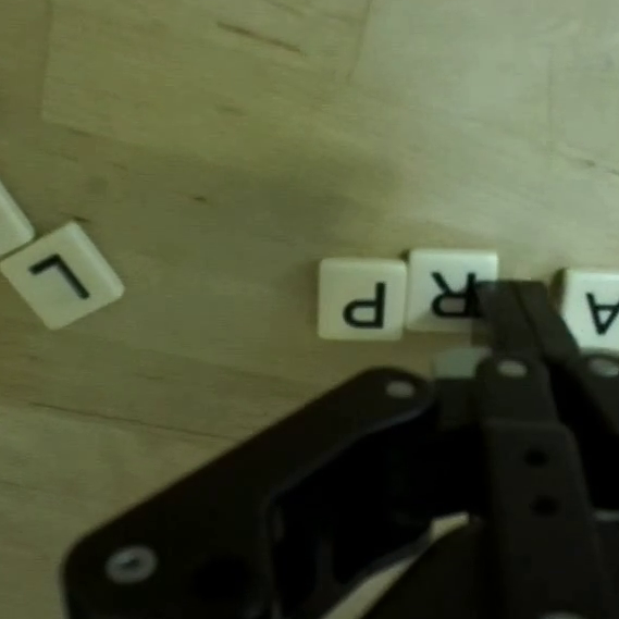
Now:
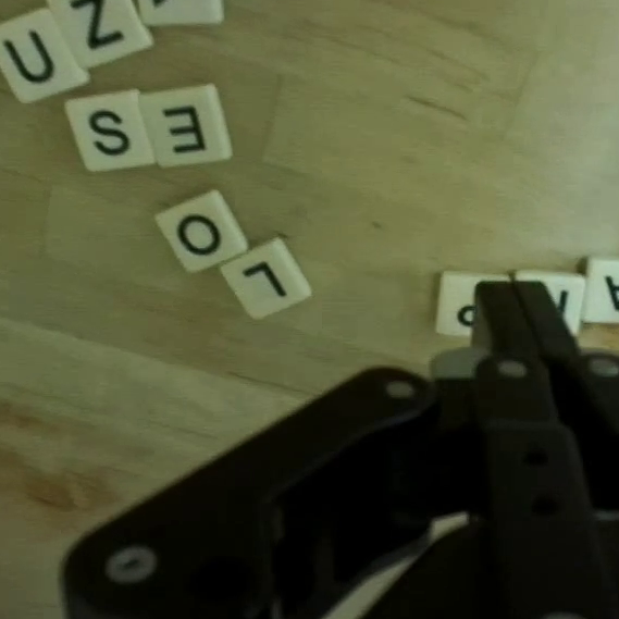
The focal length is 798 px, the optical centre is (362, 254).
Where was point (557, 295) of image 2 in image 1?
[428, 277]
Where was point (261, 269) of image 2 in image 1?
[53, 264]
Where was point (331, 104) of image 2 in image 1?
[119, 38]
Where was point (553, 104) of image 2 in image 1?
[409, 28]
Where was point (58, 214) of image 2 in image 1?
out of view
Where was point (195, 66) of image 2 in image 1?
out of view
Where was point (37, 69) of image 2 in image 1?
out of view
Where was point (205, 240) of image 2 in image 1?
out of view
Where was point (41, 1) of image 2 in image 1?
out of view
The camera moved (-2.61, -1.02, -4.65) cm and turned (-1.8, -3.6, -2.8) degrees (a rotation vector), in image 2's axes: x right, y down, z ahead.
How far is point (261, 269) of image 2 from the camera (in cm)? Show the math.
In image 1: (53, 264)
Lens distortion: small
With the camera's turn undone = (53, 264) rotated by (1.8, 3.6, 2.8) degrees = (110, 225)
Shift in x = 110 - 261 = -151 px
Pixels from centre = 110 - 362 = -252 px
Depth = (focal length × move right - pixels from centre × move ahead) / shift = (798 × (-2.61) - (-252) × (-4.65)) / (-151) = (-2082.78 - 1171.8) / (-151) = -3254.58 / (-151) = 21.6 cm
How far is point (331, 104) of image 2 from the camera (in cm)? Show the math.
In image 1: (119, 38)
Lens distortion: small
With the camera's turn undone = (119, 38) rotated by (1.8, 3.6, 2.8) degrees = (182, 4)
Shift in x = 182 - 331 = -149 px
Pixels from centre = 182 - 362 = -180 px
Depth = (focal length × move right - pixels from centre × move ahead) / shift = (798 × (-2.61) - (-180) × (-4.65)) / (-149) = (-2082.78 - 837) / (-149) = -2919.78 / (-149) = 19.6 cm
